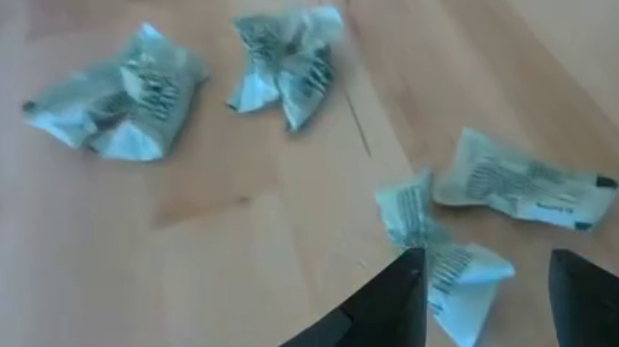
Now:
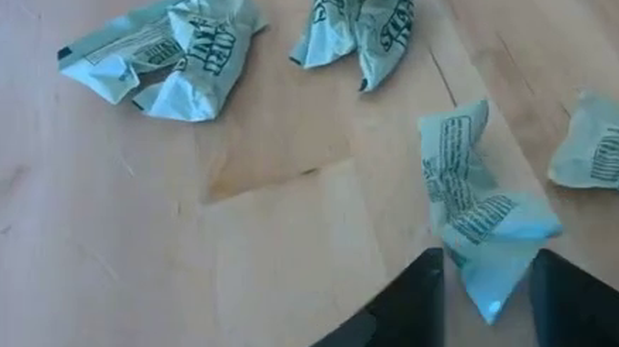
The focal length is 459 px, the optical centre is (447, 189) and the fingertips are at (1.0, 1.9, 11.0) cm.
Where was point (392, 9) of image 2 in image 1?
[311, 62]
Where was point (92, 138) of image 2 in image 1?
[55, 178]
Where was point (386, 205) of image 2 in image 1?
[306, 225]
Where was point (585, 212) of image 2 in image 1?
[461, 224]
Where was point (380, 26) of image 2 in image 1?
[300, 78]
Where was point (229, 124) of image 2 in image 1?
[175, 162]
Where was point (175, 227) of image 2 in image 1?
[129, 250]
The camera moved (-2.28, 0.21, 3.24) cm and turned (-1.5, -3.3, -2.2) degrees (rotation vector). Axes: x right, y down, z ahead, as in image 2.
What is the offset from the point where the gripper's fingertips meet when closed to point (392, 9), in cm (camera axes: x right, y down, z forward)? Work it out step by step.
Match in image 1: (311, 62)
Lens distortion: small
Corrected for the turn = (311, 62) rotated by (1.5, 3.3, 2.2) degrees = (344, 46)
Parallax in x = 344 - 392 = -48 px
Pixels from centre = 344 - 447 = -103 px
Depth = (focal length · move right - pixels from centre · move ahead) / parallax = (459 · (-2.28) - (-103) · 3.24) / (-48) = (-1046.52 - (-333.72)) / (-48) = -712.8 / (-48) = 14.8 cm
Right of the camera = (x - centre x) · depth / focal length = (392 - 447) · 14.8 / 459 = -1.8 cm
Down from the camera = (y - centre y) · depth / focal length = (9 - 189) · 14.8 / 459 = -5.8 cm
From the fingertips = (right, down, depth) - fingertips = (-1.8, -5.8, 14.8) - (1.0, 1.9, 11.0) = (-2.8, -7.7, 3.8) cm
Is that point where the fingertips would close? no
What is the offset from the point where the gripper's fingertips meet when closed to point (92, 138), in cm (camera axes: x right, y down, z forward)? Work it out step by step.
Match in image 1: (55, 178)
Lens distortion: small
Corrected for the turn = (55, 178) rotated by (1.5, 3.3, 2.2) degrees = (99, 153)
Parallax in y = 153 - 138 = 15 px
Pixels from centre = 153 - 189 = -36 px
Depth = (focal length · move down - pixels from centre · move ahead) / parallax = (459 · 0.21 - (-36) · 3.24) / 15 = (96.39 - (-116.64)) / 15 = 213.03 / 15 = 14.2 cm
Right of the camera = (x - centre x) · depth / focal length = (92 - 447) · 14.2 / 459 = -11.0 cm
Down from the camera = (y - centre y) · depth / focal length = (138 - 189) · 14.2 / 459 = -1.6 cm
From the fingertips = (right, down, depth) - fingertips = (-11.0, -1.6, 14.2) - (1.0, 1.9, 11.0) = (-12.0, -3.5, 3.2) cm
Is that point where the fingertips would close? no
